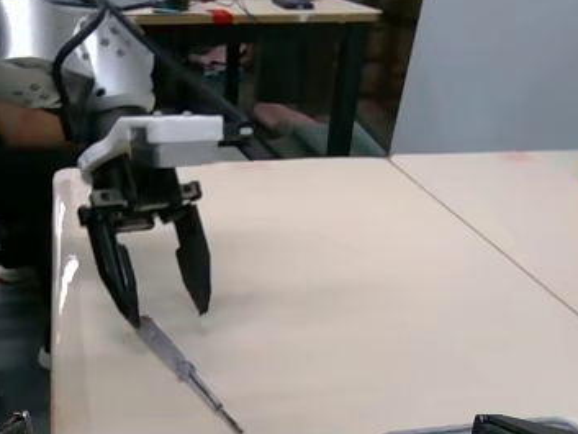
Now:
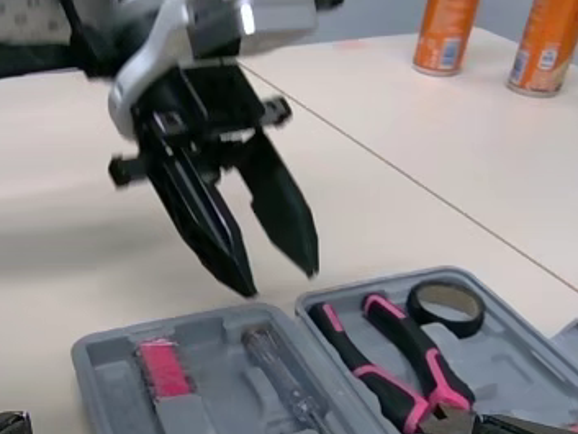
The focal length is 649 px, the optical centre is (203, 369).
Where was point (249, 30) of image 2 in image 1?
moved
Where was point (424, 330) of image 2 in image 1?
out of view
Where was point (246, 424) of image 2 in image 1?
out of view
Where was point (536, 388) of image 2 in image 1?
out of view
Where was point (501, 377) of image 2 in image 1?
out of view
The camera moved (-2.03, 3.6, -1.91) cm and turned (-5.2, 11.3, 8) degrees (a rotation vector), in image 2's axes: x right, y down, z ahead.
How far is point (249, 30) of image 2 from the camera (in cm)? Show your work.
In image 1: it moved, so can't triangulate
Depth by eye ≈ 24.1 cm
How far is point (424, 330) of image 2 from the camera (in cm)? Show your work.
In image 1: out of view, so can't triangulate
Depth by eye ≈ 35.6 cm
